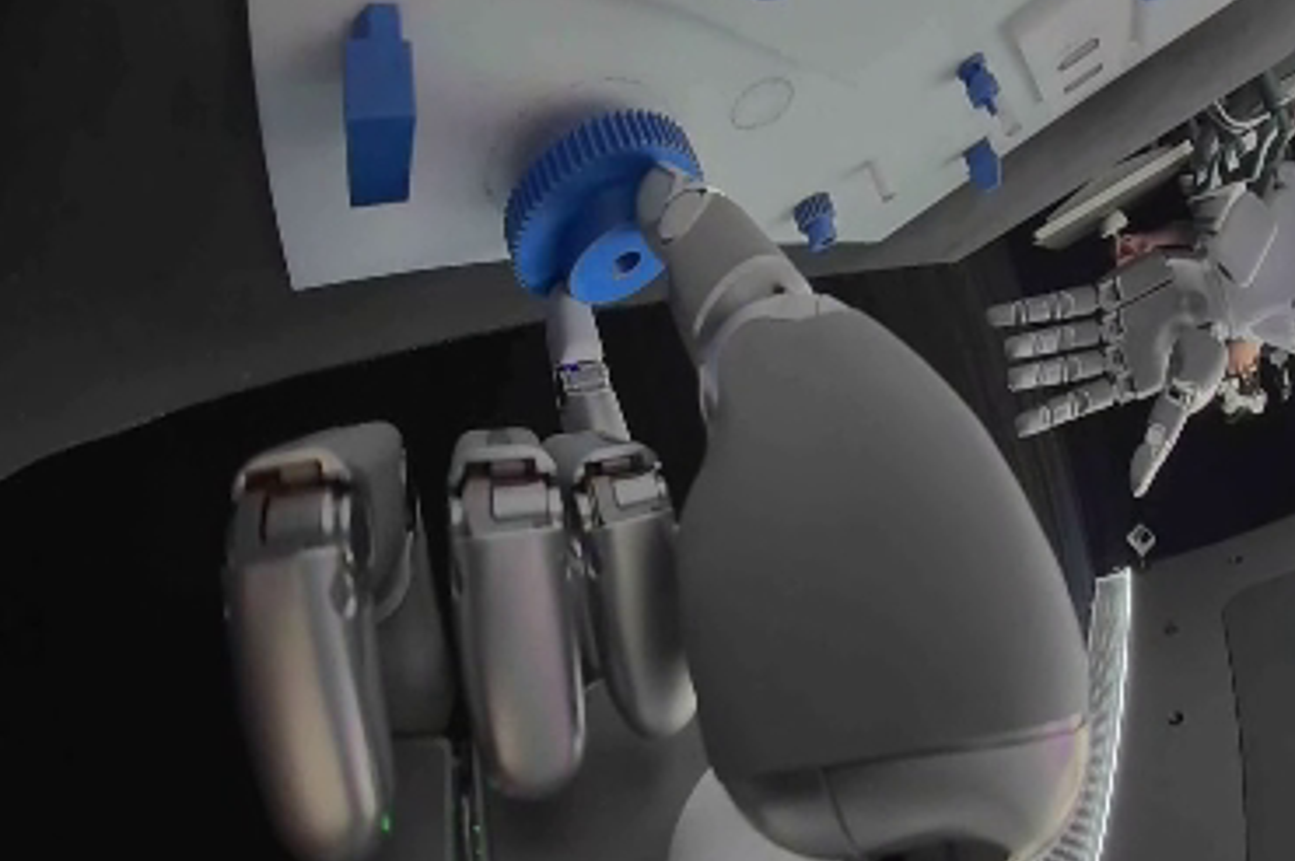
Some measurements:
[request] how long is the blue block seen at x=376, y=54 actually, not in the image
No need to be exact.
[reply] 3 centimetres
[request] What's the camera's distance to the blue block seen at x=376, y=54? No need to be exact.
[reply] 6 centimetres
